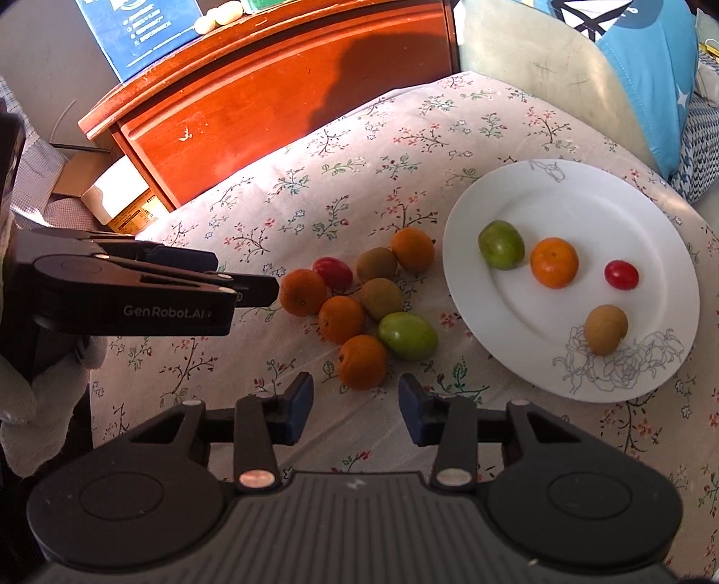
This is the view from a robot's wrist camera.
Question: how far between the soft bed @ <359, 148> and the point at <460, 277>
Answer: Just about 7.9 inches.

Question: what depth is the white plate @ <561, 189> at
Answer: Close to 8.7 inches.

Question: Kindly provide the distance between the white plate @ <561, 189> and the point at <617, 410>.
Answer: Roughly 6.8 inches in a straight line.

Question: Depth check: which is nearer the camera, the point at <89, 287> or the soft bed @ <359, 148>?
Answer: I'd say the point at <89, 287>.

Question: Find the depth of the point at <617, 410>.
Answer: It's about 5.7 inches away.

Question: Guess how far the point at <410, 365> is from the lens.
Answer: Depth: 7.6 inches.

